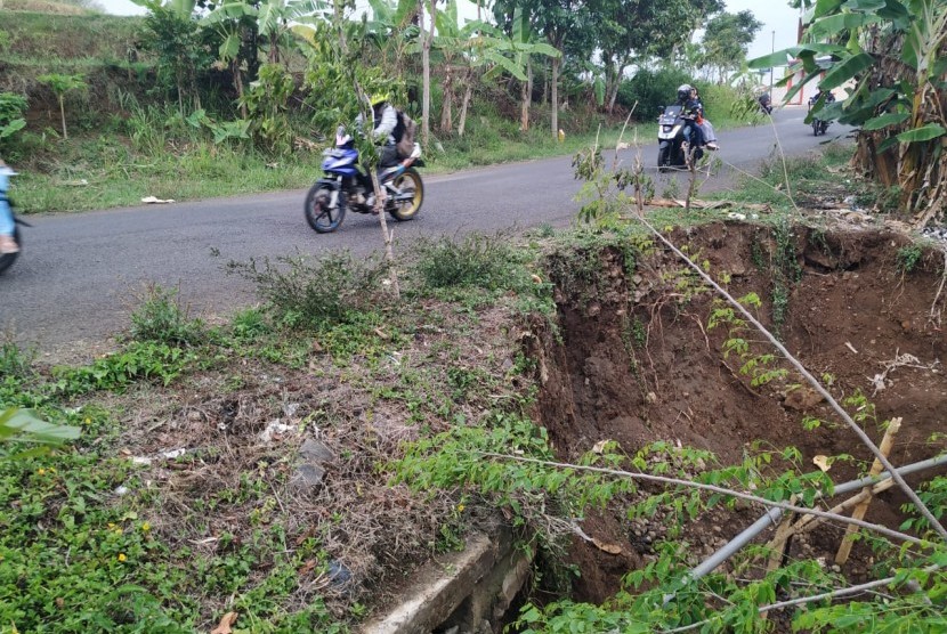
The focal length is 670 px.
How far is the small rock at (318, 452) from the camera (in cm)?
324.2
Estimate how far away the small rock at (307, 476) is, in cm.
308.0
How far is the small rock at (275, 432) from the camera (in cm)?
338.1
